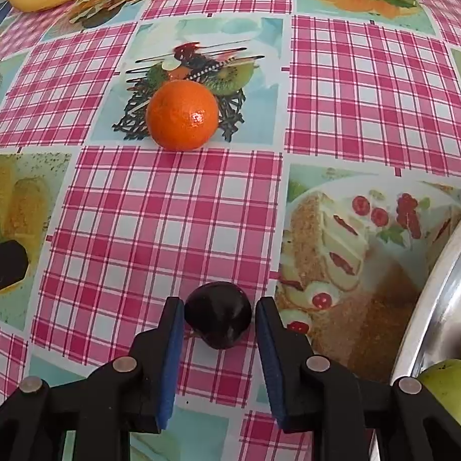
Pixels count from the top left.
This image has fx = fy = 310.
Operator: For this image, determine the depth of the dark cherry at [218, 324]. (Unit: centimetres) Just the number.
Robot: 11.5
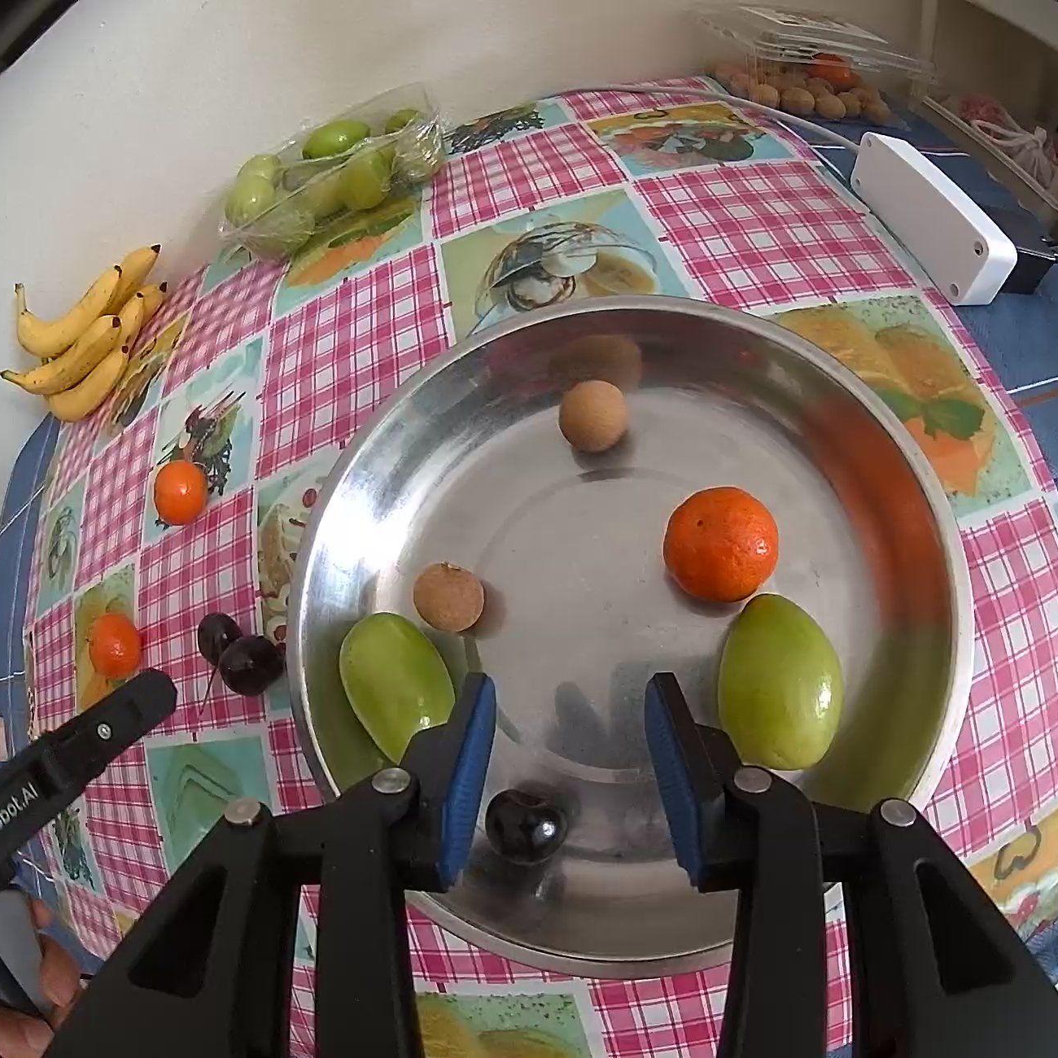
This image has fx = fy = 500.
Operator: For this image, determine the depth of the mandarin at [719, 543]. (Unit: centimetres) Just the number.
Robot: 14.2
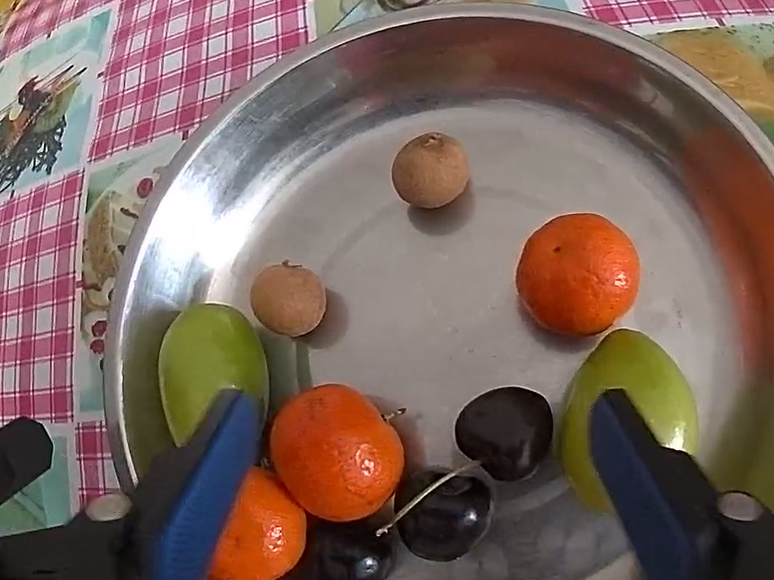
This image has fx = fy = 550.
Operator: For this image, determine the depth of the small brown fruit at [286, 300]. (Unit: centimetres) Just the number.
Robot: 17.0
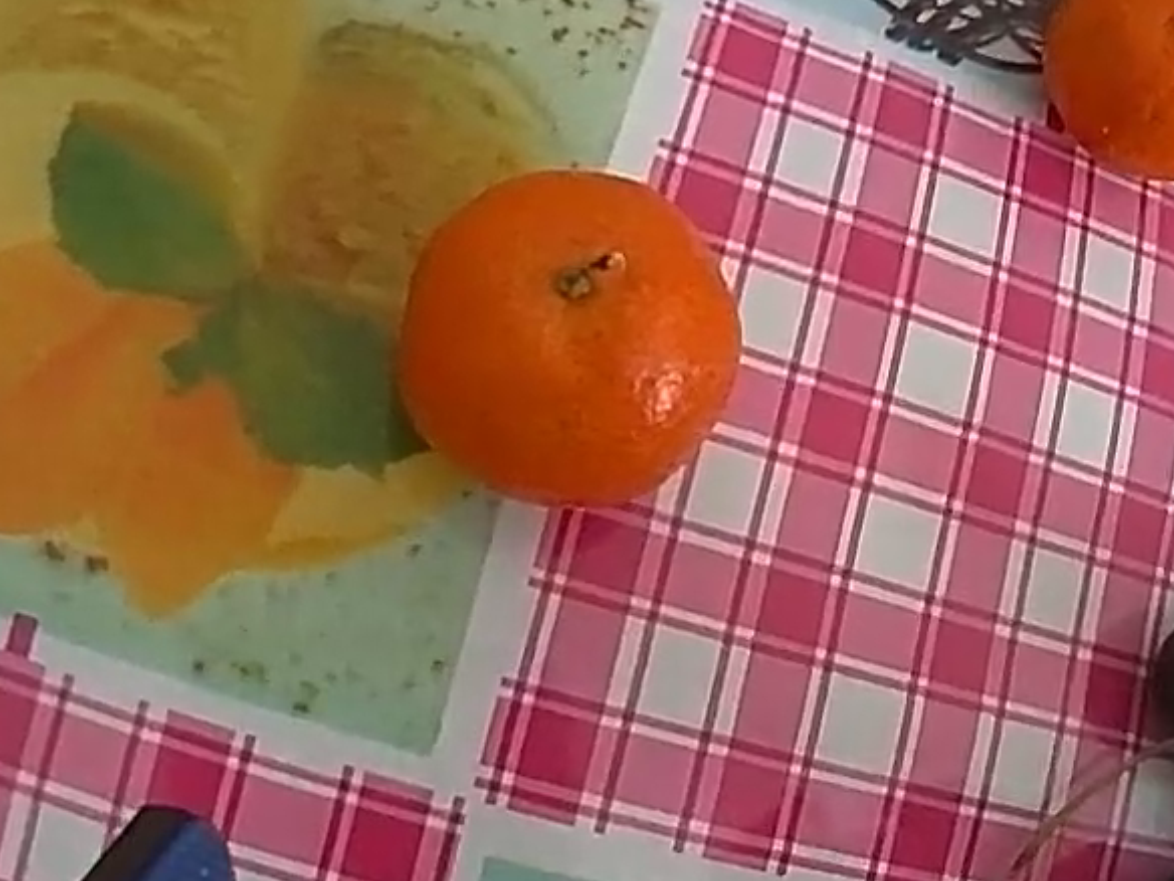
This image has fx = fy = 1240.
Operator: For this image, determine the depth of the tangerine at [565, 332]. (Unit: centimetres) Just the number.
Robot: 13.0
